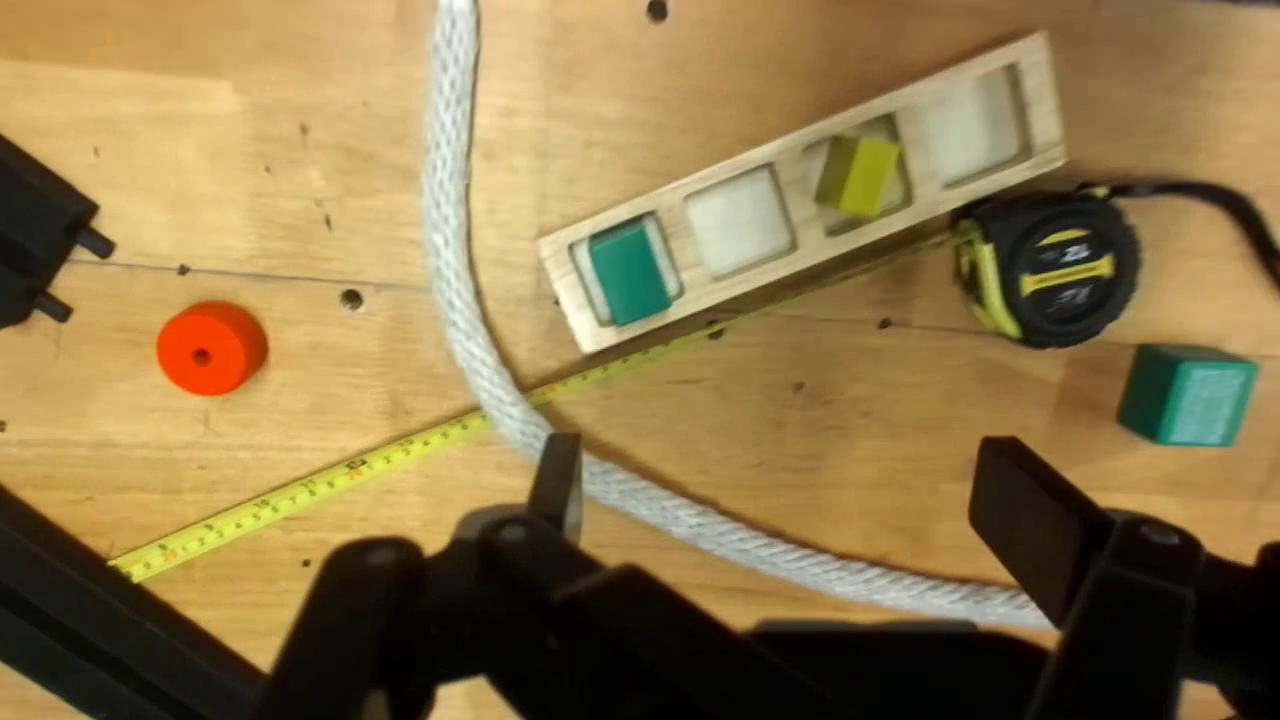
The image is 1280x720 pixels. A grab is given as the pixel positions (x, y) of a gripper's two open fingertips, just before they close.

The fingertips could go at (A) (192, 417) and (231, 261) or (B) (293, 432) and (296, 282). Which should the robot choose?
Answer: A

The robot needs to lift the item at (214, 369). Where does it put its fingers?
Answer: [[173, 286], [265, 398]]

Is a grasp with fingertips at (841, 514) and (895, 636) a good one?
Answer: Yes

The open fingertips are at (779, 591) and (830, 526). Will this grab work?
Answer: Yes

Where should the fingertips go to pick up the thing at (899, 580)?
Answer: [[782, 589], [817, 527]]

